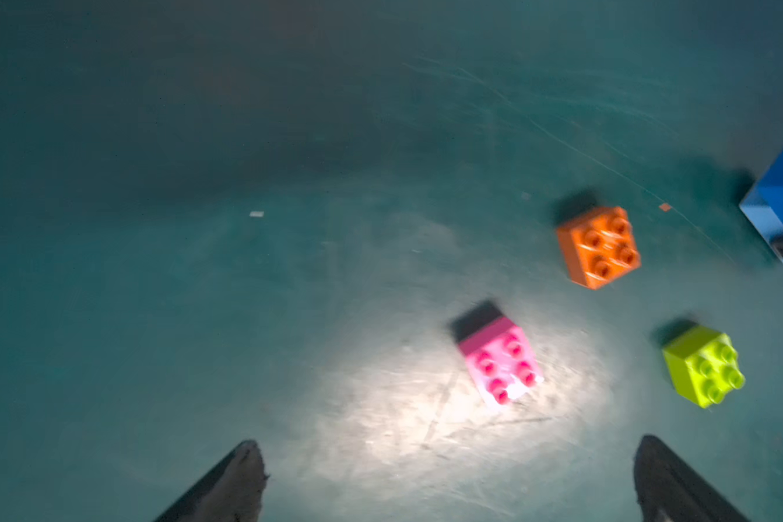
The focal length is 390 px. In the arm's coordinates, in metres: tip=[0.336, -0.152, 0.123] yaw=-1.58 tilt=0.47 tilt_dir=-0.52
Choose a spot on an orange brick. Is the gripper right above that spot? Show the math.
Orange brick: at (597, 238)
Spot straight below the gripper: (399, 302)
Gap right in the picture ≈ 0.101 m
Gap up in the picture ≈ 0.030 m
Picture right, in the arm's axes = (cos(yaw), sin(yaw)) = (cos(-1.58), sin(-1.58)) = (-0.009, -1.000)
Picture up, in the arm's axes = (-sin(yaw), cos(yaw)) = (1.000, -0.009)
Move = gap right × picture right + gap up × picture up = 0.101 × (-0.009, -1.000) + 0.030 × (1.000, -0.009) = (0.029, -0.101) m
Target = tip + move = (0.336, -0.152) + (0.029, -0.101) = (0.365, -0.253) m
Distance to move = √(0.029² + (-0.101)²) = 0.105 m
Lined up (within 0.02 m)? 0.105 ≥ 0.02, so no
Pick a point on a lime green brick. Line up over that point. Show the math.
Lime green brick: at (702, 357)
Spot straight below the gripper: (399, 302)
Gap right in the picture ≈ 0.172 m
Gap up in the picture ≈ -0.037 m
Picture right, in the arm's axes = (cos(yaw), sin(yaw)) = (cos(-1.58), sin(-1.58)) = (-0.009, -1.000)
Picture up, in the arm's axes = (-sin(yaw), cos(yaw)) = (1.000, -0.009)
Move = gap right × picture right + gap up × picture up = 0.172 × (-0.009, -1.000) + (-0.037) × (1.000, -0.009) = (-0.039, -0.172) m
Target = tip + move = (0.336, -0.152) + (-0.039, -0.172) = (0.297, -0.324) m
Distance to move = √((-0.039)² + (-0.172)²) = 0.176 m
Lined up already (within 0.02 m)? 0.176 ≥ 0.02, so no
